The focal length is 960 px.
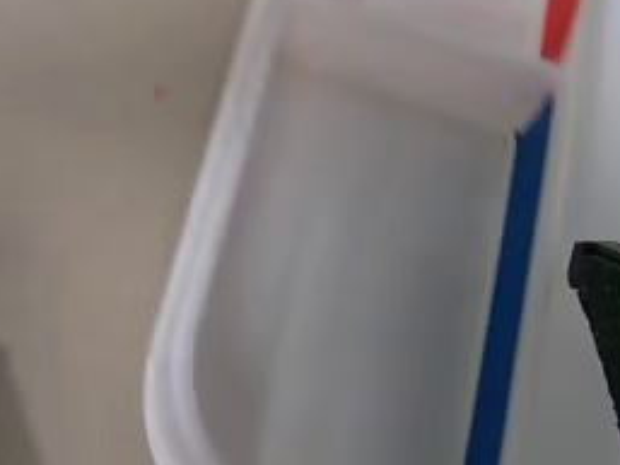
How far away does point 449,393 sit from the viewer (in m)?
0.12

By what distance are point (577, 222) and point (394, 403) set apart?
3.8 centimetres

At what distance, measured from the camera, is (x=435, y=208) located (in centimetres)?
13.3

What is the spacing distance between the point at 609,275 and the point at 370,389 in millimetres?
34

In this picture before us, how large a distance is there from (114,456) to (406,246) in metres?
0.05

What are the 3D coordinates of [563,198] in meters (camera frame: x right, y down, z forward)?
(0.034, -0.005, 0.137)

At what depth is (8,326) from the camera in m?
0.11

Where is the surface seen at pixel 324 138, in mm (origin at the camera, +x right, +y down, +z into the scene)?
(2, -13, 132)

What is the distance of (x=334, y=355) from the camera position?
4.74 inches

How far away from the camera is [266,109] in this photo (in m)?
0.13

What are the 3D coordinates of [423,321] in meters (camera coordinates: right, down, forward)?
(0.014, 0.011, 0.126)

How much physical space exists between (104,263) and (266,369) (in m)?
0.02

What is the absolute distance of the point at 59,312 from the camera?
0.12m

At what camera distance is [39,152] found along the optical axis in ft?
0.40

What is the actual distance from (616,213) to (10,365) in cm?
8.3

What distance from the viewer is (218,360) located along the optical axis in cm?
11.7

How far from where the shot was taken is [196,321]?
0.12 m
